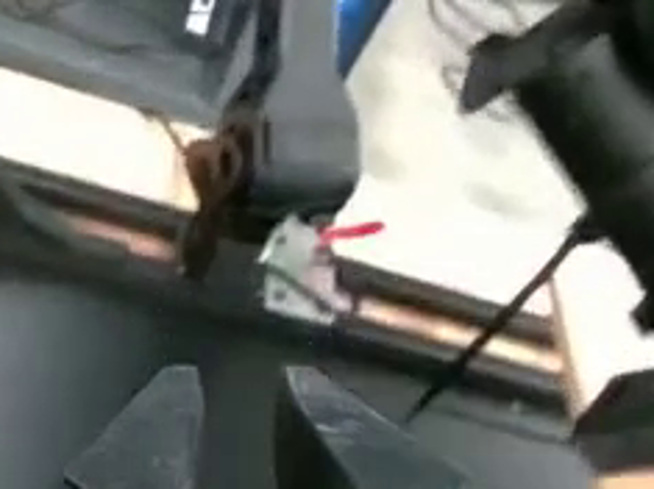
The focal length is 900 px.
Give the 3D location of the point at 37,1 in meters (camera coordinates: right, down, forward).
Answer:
(-0.612, -0.516, 1.851)

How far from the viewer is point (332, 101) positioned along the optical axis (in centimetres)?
54.1

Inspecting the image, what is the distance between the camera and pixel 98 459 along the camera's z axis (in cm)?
7.7

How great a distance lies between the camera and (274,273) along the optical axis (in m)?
0.633

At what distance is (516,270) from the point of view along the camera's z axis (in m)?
0.789

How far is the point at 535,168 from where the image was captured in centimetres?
267.2

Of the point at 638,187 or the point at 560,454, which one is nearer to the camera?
the point at 638,187

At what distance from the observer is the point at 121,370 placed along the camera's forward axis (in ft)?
1.823

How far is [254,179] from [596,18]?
0.769 feet

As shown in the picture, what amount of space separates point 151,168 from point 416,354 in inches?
9.39

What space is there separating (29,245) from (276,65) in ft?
0.661

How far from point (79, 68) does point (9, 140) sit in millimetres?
1131

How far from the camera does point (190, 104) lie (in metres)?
1.767

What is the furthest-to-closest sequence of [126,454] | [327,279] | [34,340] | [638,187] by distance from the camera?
[327,279], [34,340], [638,187], [126,454]

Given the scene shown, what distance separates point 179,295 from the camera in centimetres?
60.6

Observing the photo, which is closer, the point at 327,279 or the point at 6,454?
the point at 6,454

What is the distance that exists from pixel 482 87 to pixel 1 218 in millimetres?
332

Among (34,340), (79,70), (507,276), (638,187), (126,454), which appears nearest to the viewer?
(126,454)

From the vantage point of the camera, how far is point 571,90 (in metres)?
0.332

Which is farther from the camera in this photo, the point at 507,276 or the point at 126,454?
the point at 507,276

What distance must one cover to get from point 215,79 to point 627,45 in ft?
5.154

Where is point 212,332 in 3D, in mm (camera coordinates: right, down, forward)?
(-79, 59, 610)

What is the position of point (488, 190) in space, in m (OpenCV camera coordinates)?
(0.409, -0.142, 2.501)
